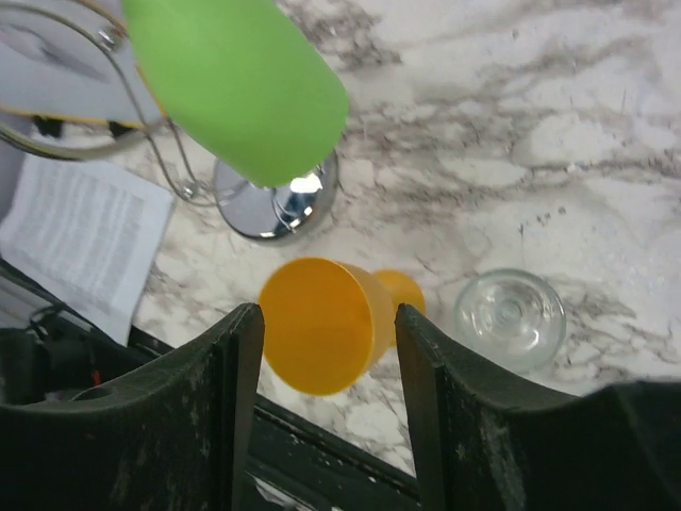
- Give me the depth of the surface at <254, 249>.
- I'd estimate 46.6 centimetres.
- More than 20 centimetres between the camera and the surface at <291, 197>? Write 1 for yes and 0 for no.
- 1
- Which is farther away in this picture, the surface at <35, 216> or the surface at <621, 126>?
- The surface at <35, 216> is the farther one.
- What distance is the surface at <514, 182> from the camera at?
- Depth: 36.9 centimetres.
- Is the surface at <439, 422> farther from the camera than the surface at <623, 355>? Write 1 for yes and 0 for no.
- 0
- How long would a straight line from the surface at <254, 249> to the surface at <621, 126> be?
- roughly 36.6 centimetres
